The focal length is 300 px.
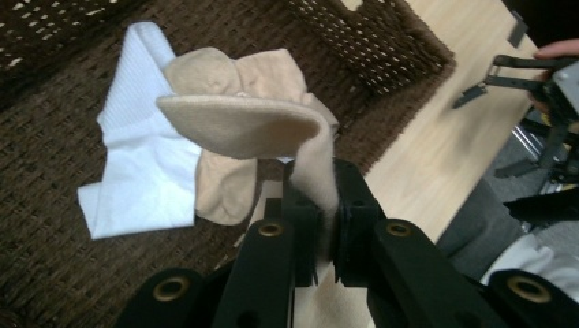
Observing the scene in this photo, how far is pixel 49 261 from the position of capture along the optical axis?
0.815 ft

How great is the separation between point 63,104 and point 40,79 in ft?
0.09

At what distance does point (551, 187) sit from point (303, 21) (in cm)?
152.9

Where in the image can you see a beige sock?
(273,129)

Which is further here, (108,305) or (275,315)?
(108,305)

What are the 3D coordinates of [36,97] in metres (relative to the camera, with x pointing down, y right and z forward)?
(-0.058, -0.220, 0.255)

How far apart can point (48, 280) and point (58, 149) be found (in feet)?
0.36

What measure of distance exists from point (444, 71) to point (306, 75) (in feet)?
0.46

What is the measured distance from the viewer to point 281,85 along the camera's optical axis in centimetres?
29.0

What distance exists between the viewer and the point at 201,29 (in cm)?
30.0

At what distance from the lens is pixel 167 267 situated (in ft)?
0.89

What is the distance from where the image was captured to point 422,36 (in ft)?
0.79

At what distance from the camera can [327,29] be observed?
315 mm

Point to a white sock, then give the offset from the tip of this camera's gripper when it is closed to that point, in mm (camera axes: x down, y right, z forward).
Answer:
[146,164], offset (-7, -139, 154)

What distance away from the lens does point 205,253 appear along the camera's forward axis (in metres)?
0.28

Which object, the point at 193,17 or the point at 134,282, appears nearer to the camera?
the point at 134,282

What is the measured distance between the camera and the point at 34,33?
0.23 m

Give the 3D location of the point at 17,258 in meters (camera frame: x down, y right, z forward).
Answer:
(0.078, -0.224, 0.242)

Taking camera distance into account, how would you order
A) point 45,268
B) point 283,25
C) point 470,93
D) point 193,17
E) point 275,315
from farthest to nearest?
point 470,93 > point 283,25 > point 193,17 > point 45,268 > point 275,315
